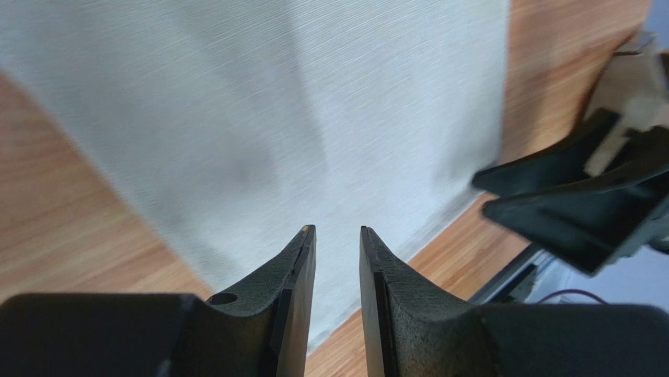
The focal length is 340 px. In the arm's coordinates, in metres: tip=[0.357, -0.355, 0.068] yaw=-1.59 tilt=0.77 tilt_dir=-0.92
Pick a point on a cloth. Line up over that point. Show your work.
Cloth: at (268, 117)
Going straight down, the gripper lands at: (280, 193)
Error right in the image ≈ -0.005 m
Error up in the image ≈ 0.043 m
Image right, in the arm's axes = (cos(yaw), sin(yaw)) = (cos(-1.59), sin(-1.59)) = (-0.019, -1.000)
Image up, in the arm's axes = (-sin(yaw), cos(yaw)) = (1.000, -0.019)
Move = error right · image right + error up · image up = -0.005 · (-0.019, -1.000) + 0.043 · (1.000, -0.019) = (0.043, 0.004) m
New position = tip + move = (0.357, -0.355) + (0.043, 0.004) = (0.400, -0.351) m
Distance to move = √(0.043² + 0.004²) = 0.043 m
Lined up before moving (within 0.02 m)? 0.043 ≥ 0.02, so no
